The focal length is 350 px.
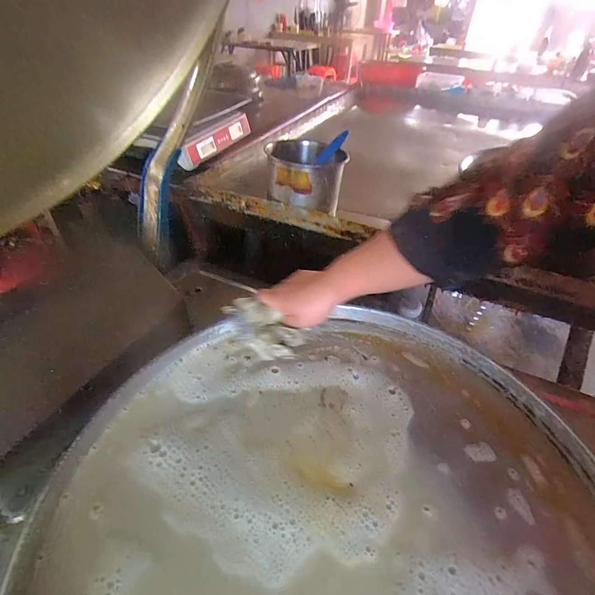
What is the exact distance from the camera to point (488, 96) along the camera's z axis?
1487 millimetres

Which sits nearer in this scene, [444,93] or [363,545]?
[363,545]

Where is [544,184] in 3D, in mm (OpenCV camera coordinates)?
(180, -83, 256)

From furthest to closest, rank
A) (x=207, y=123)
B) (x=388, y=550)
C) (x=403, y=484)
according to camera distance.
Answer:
(x=207, y=123) → (x=403, y=484) → (x=388, y=550)

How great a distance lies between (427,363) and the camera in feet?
1.540

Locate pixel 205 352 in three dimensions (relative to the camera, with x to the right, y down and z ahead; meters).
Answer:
(-0.123, 0.074, 0.470)

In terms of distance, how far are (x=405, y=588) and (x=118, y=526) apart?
0.254 m

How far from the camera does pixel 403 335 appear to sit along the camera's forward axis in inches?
20.06

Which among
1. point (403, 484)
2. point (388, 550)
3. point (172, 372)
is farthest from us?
point (172, 372)

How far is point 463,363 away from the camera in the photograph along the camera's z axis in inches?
18.33

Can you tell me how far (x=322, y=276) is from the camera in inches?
18.29

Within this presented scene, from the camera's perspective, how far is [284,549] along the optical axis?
0.307m

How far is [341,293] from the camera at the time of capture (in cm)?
43.5

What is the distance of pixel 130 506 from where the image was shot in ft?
1.074

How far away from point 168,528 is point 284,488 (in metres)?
0.109

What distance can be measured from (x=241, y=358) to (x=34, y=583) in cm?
27.2

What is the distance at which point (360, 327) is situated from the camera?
0.517m

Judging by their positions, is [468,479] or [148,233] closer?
[468,479]

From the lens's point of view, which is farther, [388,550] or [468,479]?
[468,479]

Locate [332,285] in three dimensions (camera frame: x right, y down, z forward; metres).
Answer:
(0.045, -0.015, 0.442)

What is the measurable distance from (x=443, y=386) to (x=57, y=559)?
0.425 meters

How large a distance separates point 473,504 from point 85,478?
37.8cm

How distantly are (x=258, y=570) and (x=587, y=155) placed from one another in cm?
39.7
